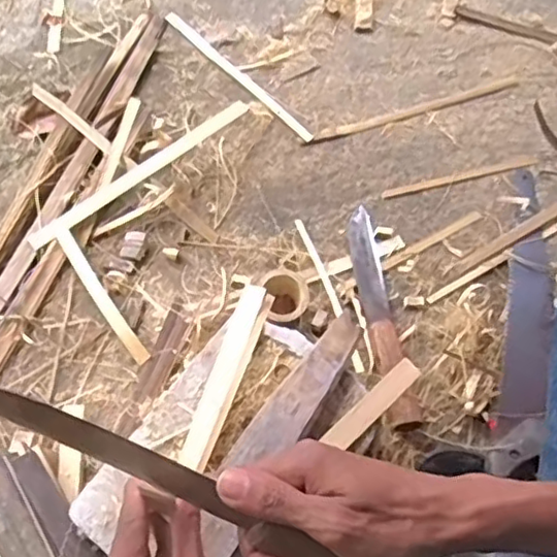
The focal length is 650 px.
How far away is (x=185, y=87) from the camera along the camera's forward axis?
38.61 inches

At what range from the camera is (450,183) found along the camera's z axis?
91.1 centimetres

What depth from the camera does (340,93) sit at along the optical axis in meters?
0.99

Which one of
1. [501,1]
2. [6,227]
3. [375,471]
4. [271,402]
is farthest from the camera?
[501,1]

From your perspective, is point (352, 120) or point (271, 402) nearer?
point (271, 402)

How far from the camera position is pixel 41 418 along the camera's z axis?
33.8 cm

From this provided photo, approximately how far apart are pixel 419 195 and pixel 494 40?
0.33 m

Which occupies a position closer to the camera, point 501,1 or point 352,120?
point 352,120

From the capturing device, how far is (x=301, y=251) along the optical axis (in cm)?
83.1

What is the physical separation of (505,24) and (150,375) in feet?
2.56

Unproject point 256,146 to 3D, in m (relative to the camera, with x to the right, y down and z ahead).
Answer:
(-0.033, -0.190, 0.950)

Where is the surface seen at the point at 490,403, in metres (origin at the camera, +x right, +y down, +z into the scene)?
(0.239, 0.142, 0.743)

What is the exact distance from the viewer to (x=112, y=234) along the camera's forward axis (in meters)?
0.85

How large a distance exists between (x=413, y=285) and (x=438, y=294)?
0.109ft

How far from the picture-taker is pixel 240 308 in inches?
27.62

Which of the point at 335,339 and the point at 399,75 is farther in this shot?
the point at 399,75

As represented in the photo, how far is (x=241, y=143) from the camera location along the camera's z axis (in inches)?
36.86

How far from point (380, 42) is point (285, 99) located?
187 millimetres

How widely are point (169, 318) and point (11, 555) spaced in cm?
30.1

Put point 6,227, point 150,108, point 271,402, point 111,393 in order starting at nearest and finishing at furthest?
point 271,402, point 111,393, point 6,227, point 150,108

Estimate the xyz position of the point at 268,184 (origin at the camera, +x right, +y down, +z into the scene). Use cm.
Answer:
(-1.4, -13.0, 90.6)

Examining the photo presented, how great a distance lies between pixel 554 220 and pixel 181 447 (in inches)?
22.37

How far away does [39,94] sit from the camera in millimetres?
893
